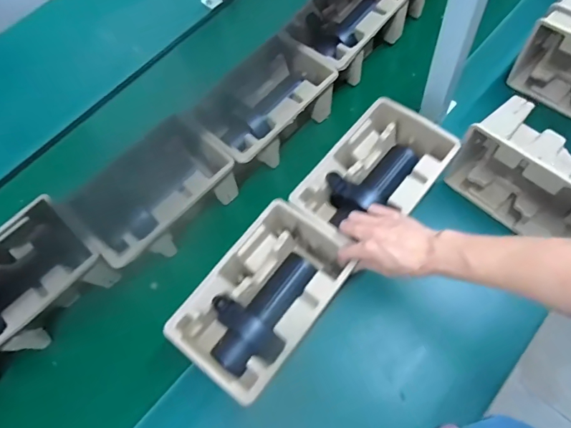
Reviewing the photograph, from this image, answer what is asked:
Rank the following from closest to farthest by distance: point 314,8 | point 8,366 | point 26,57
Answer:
point 8,366
point 314,8
point 26,57

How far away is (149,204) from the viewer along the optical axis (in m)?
0.619

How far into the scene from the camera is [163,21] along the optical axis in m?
0.913

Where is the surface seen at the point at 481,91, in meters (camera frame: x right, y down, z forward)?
(0.366, -0.229, 0.744)

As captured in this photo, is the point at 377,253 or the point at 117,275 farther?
the point at 117,275

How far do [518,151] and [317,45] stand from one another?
1.289ft

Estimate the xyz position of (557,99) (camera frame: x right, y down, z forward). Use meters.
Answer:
(0.476, -0.201, 0.687)

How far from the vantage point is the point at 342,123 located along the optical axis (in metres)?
0.774

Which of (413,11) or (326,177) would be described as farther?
(413,11)

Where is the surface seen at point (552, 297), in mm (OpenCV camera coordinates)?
(237, 74, 349)

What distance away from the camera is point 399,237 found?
0.475m

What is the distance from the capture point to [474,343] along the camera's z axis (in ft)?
1.900

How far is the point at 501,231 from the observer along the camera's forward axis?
2.066ft

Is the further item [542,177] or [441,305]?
[441,305]

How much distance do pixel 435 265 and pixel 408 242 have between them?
40 millimetres

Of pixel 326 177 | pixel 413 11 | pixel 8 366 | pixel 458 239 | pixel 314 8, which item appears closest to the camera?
pixel 458 239

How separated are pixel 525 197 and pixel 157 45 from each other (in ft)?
2.643

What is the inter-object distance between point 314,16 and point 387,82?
0.668 ft

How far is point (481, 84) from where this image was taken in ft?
2.435

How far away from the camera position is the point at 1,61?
103.7 centimetres

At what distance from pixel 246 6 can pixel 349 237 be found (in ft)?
2.202

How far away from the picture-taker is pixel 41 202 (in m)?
0.628

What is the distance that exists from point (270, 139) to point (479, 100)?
1.344ft
